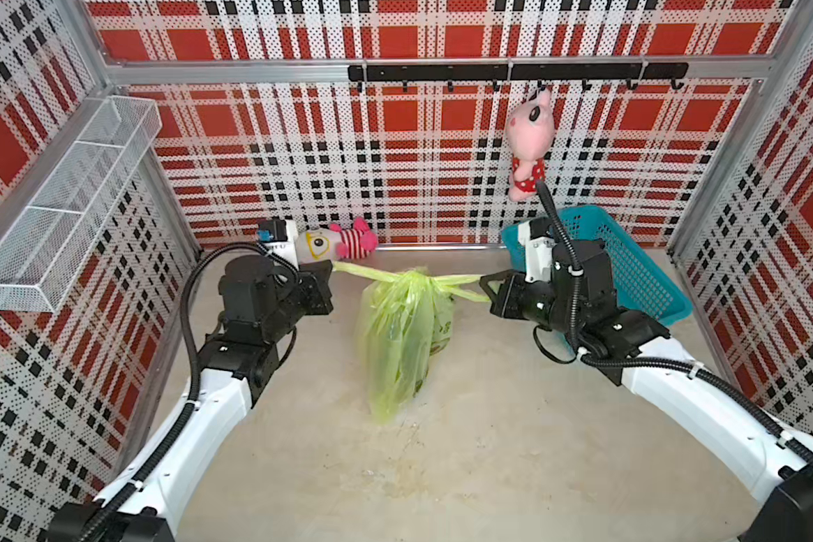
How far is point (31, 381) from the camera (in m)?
0.755
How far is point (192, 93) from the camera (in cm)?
96.6
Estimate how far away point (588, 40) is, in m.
0.894
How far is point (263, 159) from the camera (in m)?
1.089
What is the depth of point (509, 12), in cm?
85.8
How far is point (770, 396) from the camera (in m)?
0.961
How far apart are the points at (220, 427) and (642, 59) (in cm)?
89.6
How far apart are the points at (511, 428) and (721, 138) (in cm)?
72.9
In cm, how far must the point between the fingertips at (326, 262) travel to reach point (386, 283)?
10.2
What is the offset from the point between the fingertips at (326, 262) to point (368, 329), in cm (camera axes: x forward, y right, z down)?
3.1, 6.5, 10.7
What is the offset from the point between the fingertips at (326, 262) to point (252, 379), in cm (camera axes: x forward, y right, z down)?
-21.9, -4.7, 15.1
